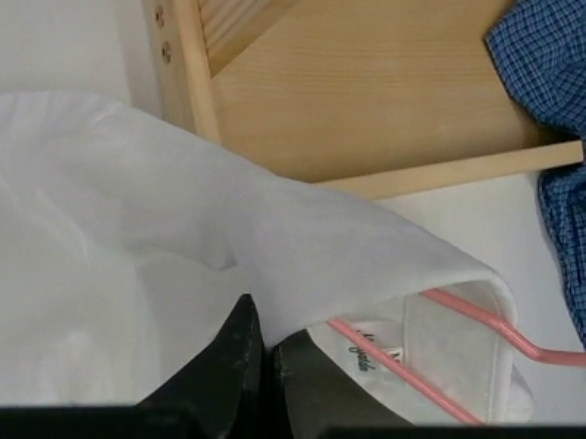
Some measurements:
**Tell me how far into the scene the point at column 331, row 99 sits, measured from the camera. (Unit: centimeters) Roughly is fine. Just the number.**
42

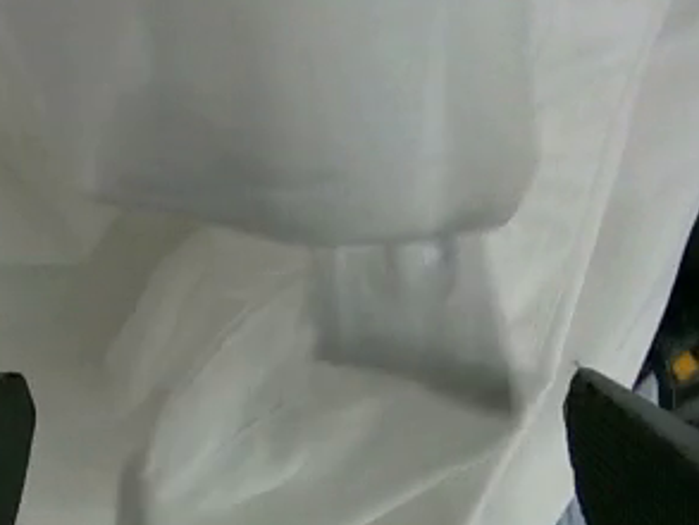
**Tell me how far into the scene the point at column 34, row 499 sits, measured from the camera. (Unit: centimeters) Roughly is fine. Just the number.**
22

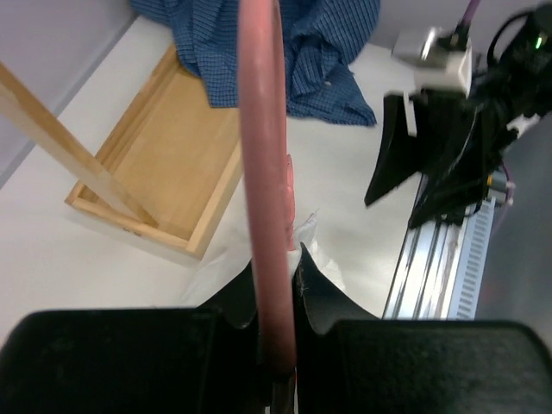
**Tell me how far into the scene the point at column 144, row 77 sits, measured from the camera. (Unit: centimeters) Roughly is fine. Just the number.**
71

